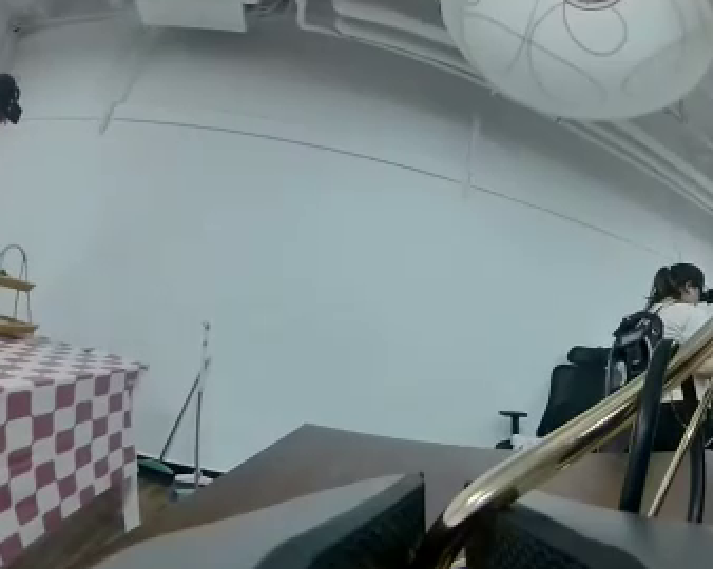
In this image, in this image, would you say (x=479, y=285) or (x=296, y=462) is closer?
(x=296, y=462)

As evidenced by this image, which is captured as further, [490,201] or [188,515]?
[490,201]

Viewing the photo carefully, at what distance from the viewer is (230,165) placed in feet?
6.633

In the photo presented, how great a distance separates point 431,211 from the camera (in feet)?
6.766

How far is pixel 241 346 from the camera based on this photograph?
1897 millimetres

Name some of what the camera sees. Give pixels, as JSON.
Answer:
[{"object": "lamp", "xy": [562, 449]}]

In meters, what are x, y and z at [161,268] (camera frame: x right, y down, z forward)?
(-1.192, -0.107, 1.920)

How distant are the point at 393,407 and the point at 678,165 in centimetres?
298.0

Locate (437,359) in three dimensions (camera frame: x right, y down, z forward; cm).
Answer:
(50.4, 48.0, 194.4)

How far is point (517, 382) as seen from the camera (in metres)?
1.950

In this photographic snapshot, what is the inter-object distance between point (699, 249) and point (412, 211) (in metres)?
3.406

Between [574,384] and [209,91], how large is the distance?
10.849 ft

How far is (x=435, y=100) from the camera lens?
2.181 meters

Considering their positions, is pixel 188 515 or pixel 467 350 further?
pixel 467 350

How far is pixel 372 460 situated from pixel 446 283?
156.8 cm

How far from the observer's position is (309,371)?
189.8 cm

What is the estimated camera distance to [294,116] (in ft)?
6.852

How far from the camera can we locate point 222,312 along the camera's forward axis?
1.911 metres
